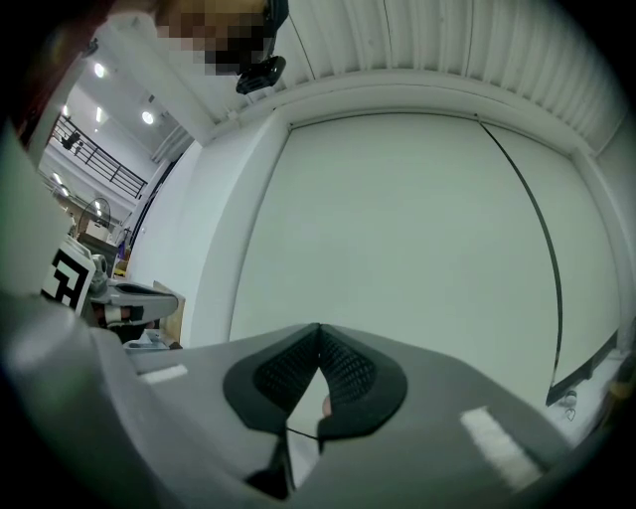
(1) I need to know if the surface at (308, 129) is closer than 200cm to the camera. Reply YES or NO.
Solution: YES
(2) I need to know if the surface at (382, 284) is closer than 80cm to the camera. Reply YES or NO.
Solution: YES
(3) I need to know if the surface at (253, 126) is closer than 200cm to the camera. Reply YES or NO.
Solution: YES
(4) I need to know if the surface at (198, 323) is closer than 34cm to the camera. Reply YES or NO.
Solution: NO
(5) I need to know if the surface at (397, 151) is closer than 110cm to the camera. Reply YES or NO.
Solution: YES
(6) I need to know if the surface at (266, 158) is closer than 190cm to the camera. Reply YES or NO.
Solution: YES
